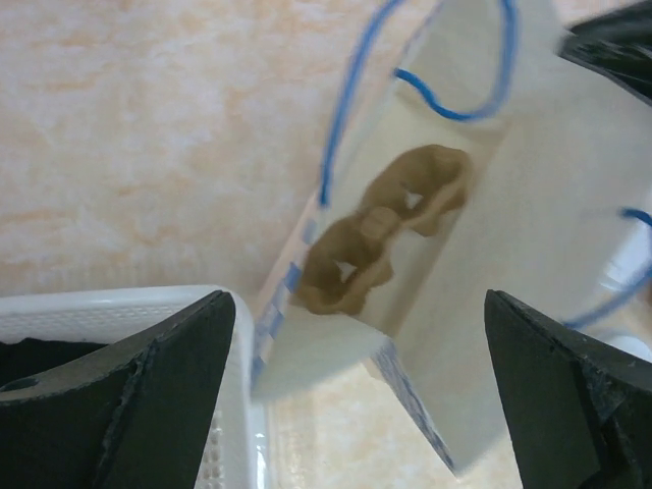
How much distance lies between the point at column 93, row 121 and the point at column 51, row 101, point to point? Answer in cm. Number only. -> 4.8
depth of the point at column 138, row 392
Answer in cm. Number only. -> 8.8
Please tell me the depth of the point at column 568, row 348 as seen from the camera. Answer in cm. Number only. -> 8.8
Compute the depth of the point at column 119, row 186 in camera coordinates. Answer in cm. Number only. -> 48.3
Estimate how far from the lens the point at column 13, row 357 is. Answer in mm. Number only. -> 398
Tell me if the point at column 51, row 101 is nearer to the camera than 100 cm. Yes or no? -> yes
